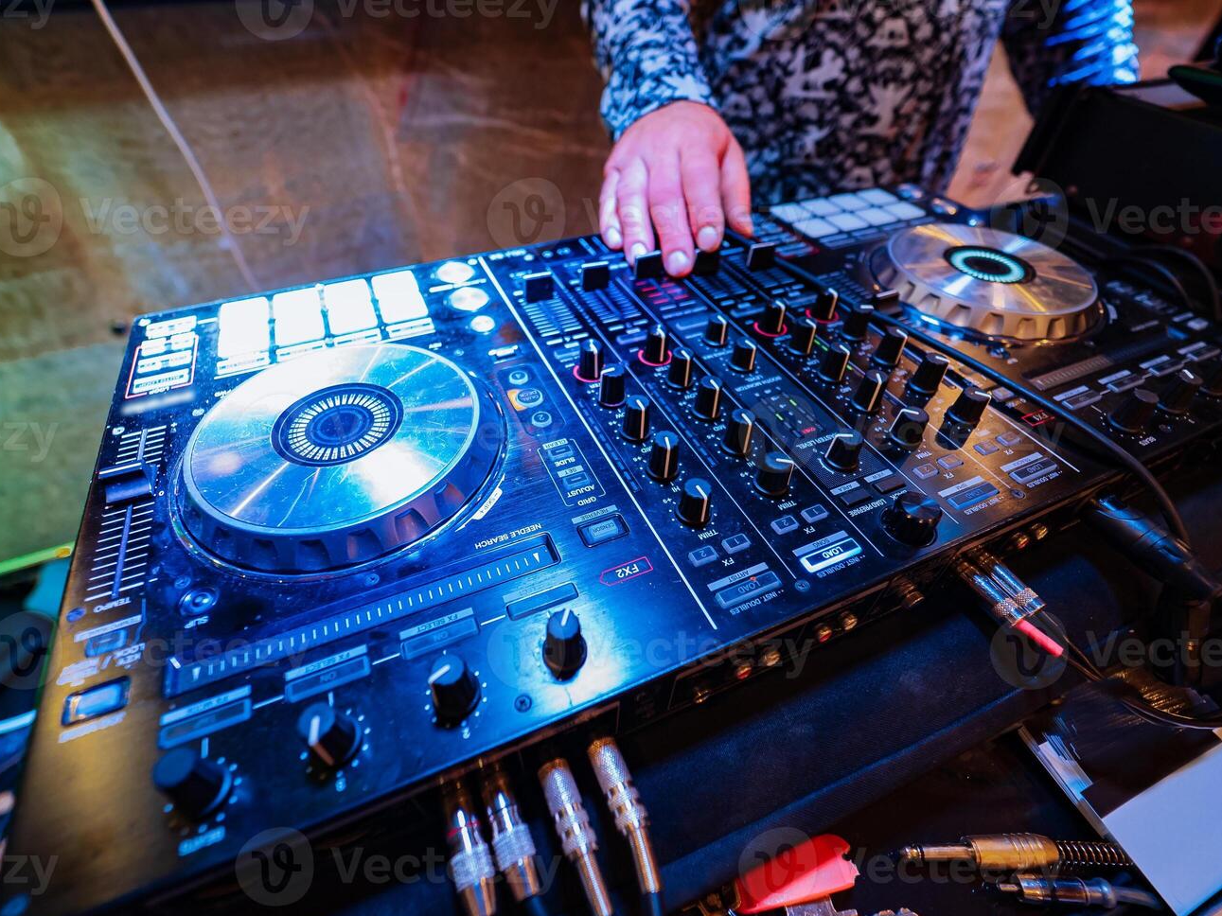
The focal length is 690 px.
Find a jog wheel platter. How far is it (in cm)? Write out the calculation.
Location: (336, 458)
Opposite edges: (178, 508), (497, 409)
Size in pixels = √((497 - 178)² + (508 - 409)²) = 334 px
Real size ≈ 12.9 cm
Depth = focal length · real size / size in pixels = 690 · 12.9 / 334 = 26.6 cm
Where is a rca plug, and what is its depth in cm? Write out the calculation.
Location: (627, 810)
Opposite edges: (600, 739), (656, 893)
Size in pixels = √((656 - 600)² + (893 - 739)²) = 164 px
Real size ≈ 5.2 cm
Depth = focal length · real size / size in pixels = 690 · 5.2 / 164 = 21.9 cm
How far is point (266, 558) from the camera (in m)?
0.242
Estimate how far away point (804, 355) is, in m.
0.343
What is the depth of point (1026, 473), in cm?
29.4
